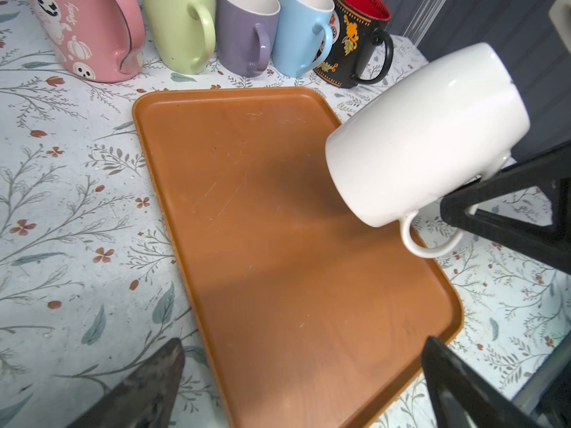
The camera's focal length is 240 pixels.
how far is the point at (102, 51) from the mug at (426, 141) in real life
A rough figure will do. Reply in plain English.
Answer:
Estimated: 331 mm.
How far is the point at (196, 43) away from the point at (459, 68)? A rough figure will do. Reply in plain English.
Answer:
My estimate is 303 mm.
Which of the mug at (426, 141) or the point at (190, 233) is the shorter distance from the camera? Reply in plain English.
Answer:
Going with the mug at (426, 141).
